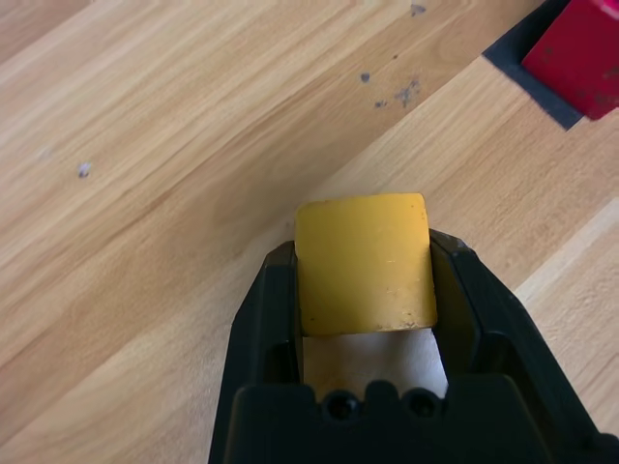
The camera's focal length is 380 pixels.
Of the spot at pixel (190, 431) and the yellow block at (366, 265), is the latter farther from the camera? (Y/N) N
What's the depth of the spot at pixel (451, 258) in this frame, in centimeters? I'd say 10.1 centimeters.
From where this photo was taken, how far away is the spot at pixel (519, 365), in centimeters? Close to 7.5 centimeters.
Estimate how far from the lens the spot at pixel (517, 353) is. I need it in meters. Roughly 0.076 meters from the viewpoint.
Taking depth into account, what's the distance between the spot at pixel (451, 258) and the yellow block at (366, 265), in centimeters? Estimated: 2.3 centimeters.
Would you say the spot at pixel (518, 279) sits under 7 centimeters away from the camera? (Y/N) N
